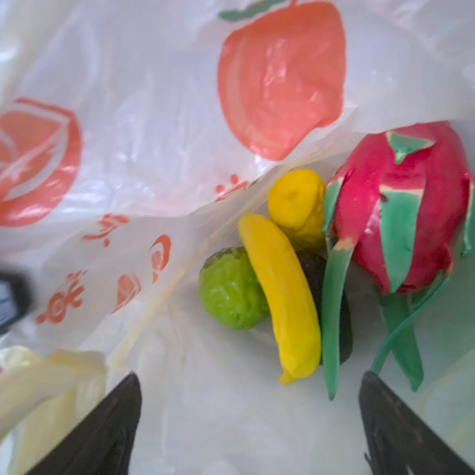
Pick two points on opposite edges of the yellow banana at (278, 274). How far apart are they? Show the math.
True span: about 12.1 cm
Edge pixels: (262, 216), (306, 377)
Span in pixels = sqrt((306 - 262)^2 + (377 - 216)^2) = 167 px
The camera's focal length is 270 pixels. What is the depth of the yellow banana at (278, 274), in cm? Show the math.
Depth = focal length * true span / span in pixels = 270 * 12.1 / 167 = 19.6 cm
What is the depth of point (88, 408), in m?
0.15
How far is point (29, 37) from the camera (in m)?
0.07
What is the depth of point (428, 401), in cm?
18.8
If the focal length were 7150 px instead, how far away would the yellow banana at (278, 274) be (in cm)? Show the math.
Depth = focal length * true span / span in pixels = 7150 * 12.1 / 167 = 518.1 cm
